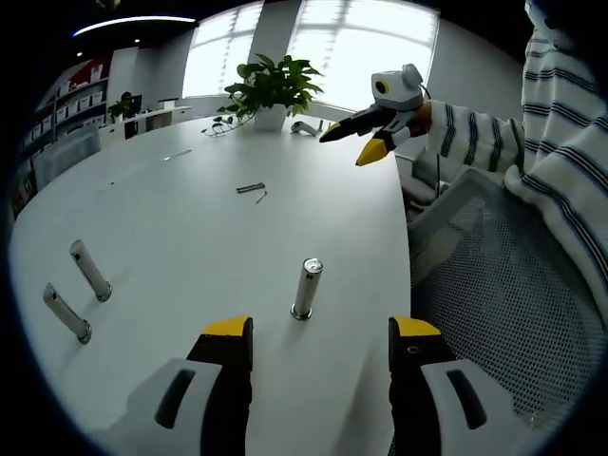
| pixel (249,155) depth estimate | 0.465 m |
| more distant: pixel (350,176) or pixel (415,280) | Pixel (350,176) |
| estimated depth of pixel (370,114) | 0.291 m |
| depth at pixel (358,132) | 0.317 m |
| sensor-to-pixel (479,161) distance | 0.240 m |
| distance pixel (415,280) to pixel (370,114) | 0.279 m |
